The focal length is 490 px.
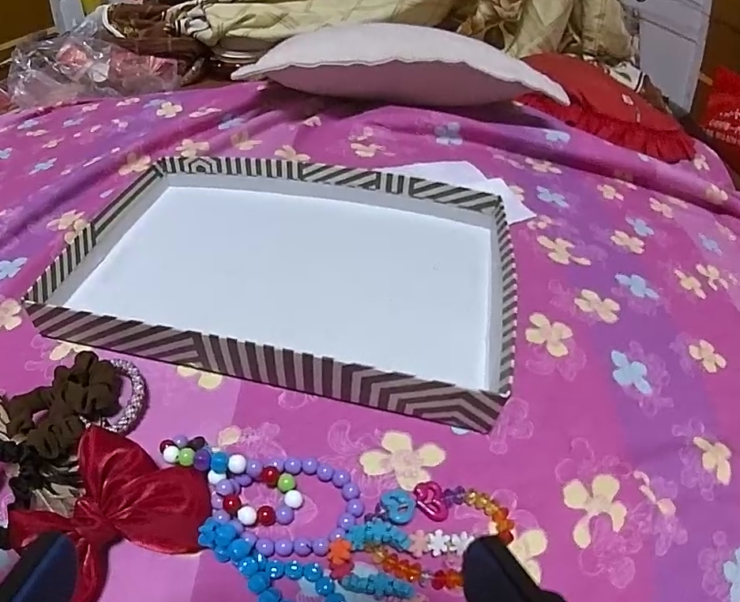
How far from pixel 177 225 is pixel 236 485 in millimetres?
269

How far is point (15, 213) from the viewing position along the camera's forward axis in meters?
0.411

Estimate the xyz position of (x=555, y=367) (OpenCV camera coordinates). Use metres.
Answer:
(0.131, 0.040, 0.319)

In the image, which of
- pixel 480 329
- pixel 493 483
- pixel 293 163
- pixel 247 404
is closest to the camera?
pixel 493 483

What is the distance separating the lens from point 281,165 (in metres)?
0.434

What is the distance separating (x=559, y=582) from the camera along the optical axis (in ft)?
0.680

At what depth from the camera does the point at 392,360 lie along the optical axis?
1.005ft

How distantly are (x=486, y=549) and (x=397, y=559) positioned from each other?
127 mm

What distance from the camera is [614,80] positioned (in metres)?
0.741

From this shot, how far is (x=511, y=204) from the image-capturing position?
18.72 inches

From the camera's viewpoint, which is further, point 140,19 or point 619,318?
point 140,19

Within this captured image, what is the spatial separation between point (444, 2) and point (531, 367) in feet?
2.810

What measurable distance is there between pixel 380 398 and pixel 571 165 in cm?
47.9

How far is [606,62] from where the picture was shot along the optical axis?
0.961 metres

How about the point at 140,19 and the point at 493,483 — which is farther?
the point at 140,19

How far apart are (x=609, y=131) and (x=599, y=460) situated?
1.972ft

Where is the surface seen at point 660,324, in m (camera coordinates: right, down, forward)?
(0.259, 0.006, 0.373)

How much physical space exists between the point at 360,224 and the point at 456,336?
0.473 ft

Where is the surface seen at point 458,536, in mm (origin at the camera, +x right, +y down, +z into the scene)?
(48, 112, 216)

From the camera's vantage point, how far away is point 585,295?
15.18 inches

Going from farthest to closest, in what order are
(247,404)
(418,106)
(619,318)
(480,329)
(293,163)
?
1. (418,106)
2. (293,163)
3. (619,318)
4. (480,329)
5. (247,404)

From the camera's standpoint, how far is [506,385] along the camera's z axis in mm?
256

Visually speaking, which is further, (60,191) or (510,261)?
(60,191)
